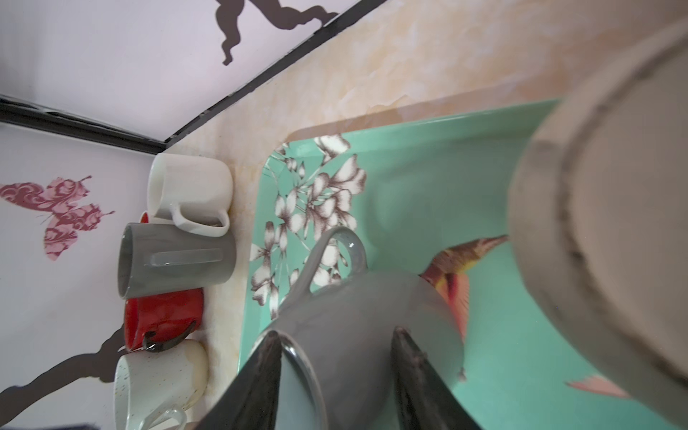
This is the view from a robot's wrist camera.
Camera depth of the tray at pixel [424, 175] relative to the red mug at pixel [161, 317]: closer.
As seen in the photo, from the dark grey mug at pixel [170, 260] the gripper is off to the right.
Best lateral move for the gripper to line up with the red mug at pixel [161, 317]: left.
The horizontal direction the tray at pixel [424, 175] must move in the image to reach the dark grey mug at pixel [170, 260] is left.
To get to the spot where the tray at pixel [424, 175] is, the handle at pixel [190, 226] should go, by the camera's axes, 9.5 inches to the right, 1.7 inches up and 4.8 inches back.
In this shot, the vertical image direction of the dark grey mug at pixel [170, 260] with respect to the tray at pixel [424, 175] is down.
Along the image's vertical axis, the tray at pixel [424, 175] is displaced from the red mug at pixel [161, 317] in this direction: up.
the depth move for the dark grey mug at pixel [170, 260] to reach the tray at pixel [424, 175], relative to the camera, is closer
